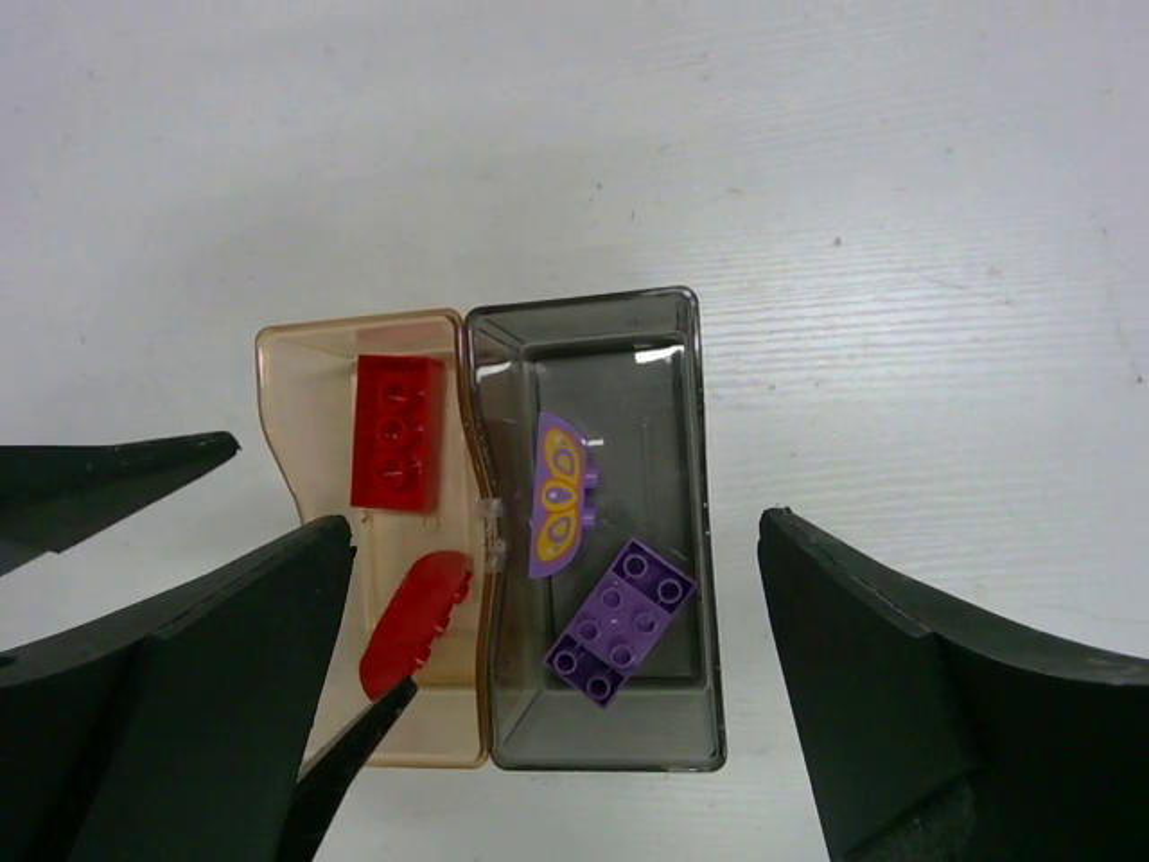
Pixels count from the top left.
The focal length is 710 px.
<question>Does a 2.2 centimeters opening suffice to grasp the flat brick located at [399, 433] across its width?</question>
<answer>No</answer>
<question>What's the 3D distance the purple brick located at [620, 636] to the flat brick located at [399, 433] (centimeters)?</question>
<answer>12.1</answer>
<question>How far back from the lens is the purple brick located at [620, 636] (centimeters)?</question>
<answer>27.6</answer>
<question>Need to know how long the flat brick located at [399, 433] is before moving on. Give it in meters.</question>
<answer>0.064</answer>
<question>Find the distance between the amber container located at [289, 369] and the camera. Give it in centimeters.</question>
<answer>26.8</answer>
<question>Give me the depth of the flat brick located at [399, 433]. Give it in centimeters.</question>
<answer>29.4</answer>
